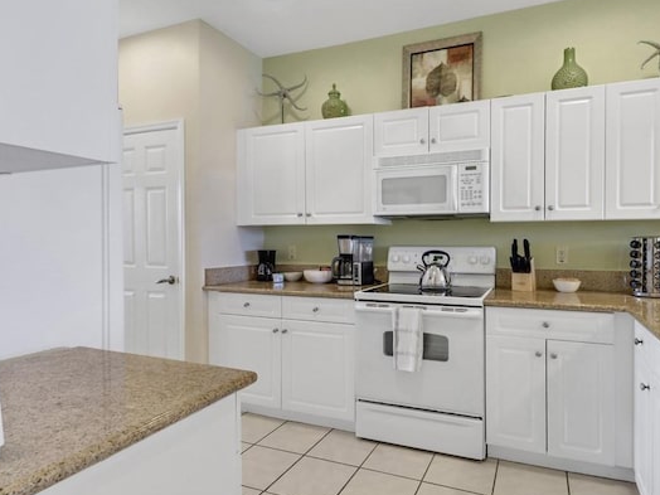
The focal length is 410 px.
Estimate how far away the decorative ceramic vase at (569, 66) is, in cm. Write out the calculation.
Edge pixels: (568, 47), (568, 88)
Physical size ≈ 25.1 cm
Size in pixels = 88 − 47 = 41 px
Distance from the camera = focal length × physical size / size in pixels = 410 × 25.1 / 41 = 251.0 cm
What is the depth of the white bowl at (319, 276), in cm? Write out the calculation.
Edge pixels: (303, 276), (332, 276)
Physical size ≈ 22.4 cm
Size in pixels = 332 − 303 = 29 px
Distance from the camera = focal length × physical size / size in pixels = 410 × 22.4 / 29 = 316.7 cm
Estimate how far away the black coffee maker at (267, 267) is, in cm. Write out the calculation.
Edge pixels: (267, 249), (265, 281)
Physical size ≈ 26.2 cm
Size in pixels = √((267 − 265)² + (281 − 249)²) = 32 px
Distance from the camera = focal length × physical size / size in pixels = 410 × 26.2 / 32 = 335.7 cm
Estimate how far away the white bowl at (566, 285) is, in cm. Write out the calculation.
Edge pixels: (552, 283), (581, 284)
Physical size ≈ 17.8 cm
Size in pixels = √((581 − 552)² + (284 − 283)²) = 29 px
Distance from the camera = focal length × physical size / size in pixels = 410 × 17.8 / 29 = 251.7 cm
